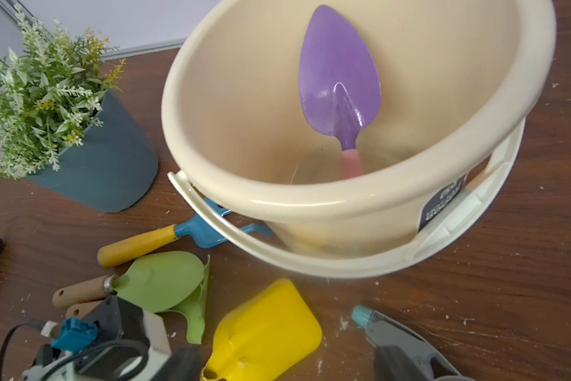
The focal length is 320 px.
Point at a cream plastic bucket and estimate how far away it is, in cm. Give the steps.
Position in the image: (446, 5)
Endpoints: (194, 31), (516, 155)
Apparent size = √((516 − 194)² + (155 − 31)²) = 345 px
Actual size ≈ 23.0 cm
Depth = focal length × actual size / apparent size = 320 × 23.0 / 345 = 21.3 cm
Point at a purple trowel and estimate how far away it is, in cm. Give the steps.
Position in the image: (338, 73)
Endpoints: (300, 93), (380, 89)
Apparent size = √((380 − 300)² + (93 − 89)²) = 80 px
Actual size ≈ 6.9 cm
Depth = focal length × actual size / apparent size = 320 × 6.9 / 80 = 27.6 cm
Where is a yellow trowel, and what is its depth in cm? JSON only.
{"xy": [268, 333], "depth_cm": 27.0}
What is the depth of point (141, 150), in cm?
43.0
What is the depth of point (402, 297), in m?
0.280
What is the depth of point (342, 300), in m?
0.294
